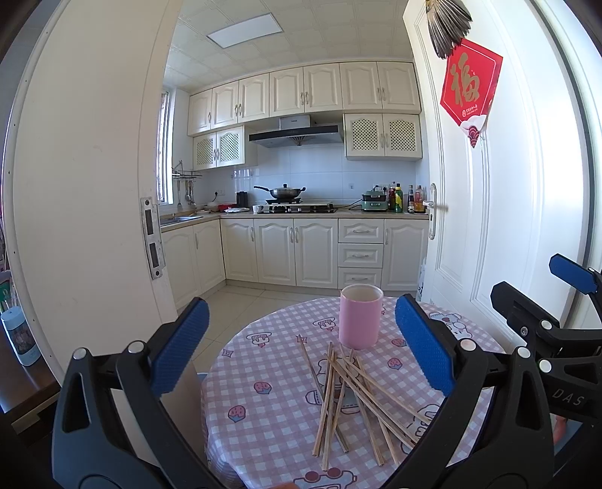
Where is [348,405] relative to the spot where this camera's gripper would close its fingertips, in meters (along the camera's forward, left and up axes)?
(0.135, -0.067, -0.219)

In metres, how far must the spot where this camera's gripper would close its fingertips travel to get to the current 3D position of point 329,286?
2.10

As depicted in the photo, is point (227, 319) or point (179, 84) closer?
point (227, 319)

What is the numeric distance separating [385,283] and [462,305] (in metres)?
1.40

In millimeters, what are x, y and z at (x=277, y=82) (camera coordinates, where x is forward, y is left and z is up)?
(2065, 266, 1557)

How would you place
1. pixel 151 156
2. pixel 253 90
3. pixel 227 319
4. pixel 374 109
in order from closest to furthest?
pixel 151 156
pixel 227 319
pixel 374 109
pixel 253 90

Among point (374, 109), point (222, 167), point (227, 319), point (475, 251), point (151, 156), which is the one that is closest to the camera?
point (151, 156)

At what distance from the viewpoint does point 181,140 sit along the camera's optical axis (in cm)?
235.4

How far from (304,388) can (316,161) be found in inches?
95.86

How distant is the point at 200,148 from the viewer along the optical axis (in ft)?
8.38

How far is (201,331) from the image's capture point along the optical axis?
0.10 meters

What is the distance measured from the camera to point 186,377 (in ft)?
1.26

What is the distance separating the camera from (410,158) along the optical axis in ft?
6.71

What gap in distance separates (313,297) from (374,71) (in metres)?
2.29

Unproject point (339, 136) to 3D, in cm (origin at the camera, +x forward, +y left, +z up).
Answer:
(209.4, -34.9, 92.1)

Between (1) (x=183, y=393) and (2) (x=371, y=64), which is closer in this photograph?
(1) (x=183, y=393)

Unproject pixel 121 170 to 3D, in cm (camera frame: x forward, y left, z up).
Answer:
(26.4, 27.5, 9.2)

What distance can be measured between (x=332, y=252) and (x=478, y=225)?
1.56m

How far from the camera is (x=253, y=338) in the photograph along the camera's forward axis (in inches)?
17.60

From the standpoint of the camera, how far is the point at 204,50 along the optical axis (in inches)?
58.48

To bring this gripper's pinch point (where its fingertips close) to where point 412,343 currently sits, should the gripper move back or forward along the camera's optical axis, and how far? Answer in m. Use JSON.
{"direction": "back", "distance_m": 0.041}

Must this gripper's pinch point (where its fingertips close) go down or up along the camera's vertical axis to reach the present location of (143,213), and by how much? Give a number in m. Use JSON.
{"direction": "up", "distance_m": 0.065}

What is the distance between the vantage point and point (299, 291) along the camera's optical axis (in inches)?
87.87

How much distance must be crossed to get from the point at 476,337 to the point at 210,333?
5.467 feet

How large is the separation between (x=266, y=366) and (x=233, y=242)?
207.4 cm

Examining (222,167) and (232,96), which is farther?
(222,167)

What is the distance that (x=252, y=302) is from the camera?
81.28 inches
